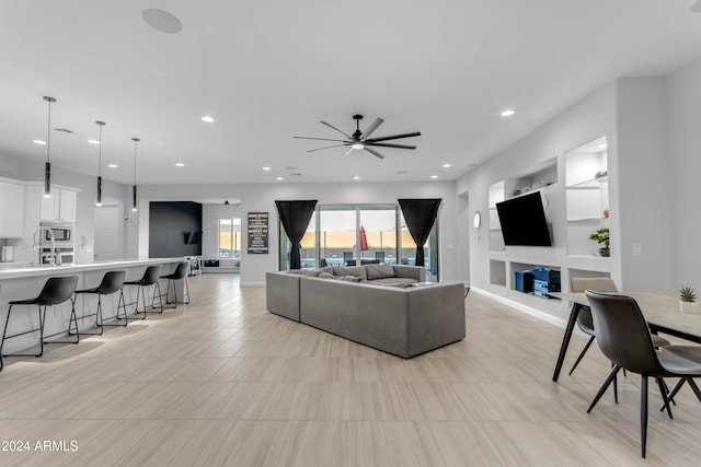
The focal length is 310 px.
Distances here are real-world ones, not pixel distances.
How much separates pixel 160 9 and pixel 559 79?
4.00 meters

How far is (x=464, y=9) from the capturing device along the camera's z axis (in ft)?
7.84

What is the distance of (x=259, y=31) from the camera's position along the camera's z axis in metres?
2.62

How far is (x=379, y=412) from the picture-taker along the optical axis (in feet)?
7.50

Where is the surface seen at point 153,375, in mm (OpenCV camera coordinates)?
(-1905, 1379, 2957)

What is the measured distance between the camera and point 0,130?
4.81 metres

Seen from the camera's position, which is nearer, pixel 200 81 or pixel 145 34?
pixel 145 34

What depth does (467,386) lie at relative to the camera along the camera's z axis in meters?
2.70

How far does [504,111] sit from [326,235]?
6042 mm

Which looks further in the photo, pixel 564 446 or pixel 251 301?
pixel 251 301

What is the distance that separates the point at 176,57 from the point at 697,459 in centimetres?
493

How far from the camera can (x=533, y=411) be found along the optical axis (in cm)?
230

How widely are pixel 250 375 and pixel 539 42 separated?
415 centimetres

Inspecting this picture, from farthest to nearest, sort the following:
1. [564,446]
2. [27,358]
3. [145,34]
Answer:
[27,358]
[145,34]
[564,446]

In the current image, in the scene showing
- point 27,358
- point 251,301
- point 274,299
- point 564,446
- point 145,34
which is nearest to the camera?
point 564,446

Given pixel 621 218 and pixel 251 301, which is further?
pixel 251 301

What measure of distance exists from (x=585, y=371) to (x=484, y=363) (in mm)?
922

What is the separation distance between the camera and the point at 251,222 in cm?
909

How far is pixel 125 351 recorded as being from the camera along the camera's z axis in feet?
11.9

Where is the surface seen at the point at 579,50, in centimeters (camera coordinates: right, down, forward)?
(222, -177, 296)

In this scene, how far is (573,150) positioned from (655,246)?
156 cm

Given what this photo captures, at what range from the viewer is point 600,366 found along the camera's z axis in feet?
10.1

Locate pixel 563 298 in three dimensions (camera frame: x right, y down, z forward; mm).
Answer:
(1874, 569, 2686)
